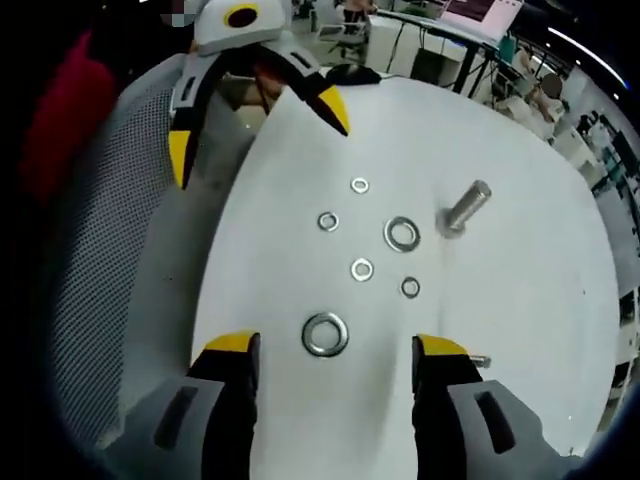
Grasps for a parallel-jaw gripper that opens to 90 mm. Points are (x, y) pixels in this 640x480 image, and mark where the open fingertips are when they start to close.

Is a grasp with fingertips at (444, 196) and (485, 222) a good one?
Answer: Yes

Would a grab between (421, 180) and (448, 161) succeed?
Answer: No

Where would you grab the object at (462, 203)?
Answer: [[449, 187], [482, 229]]

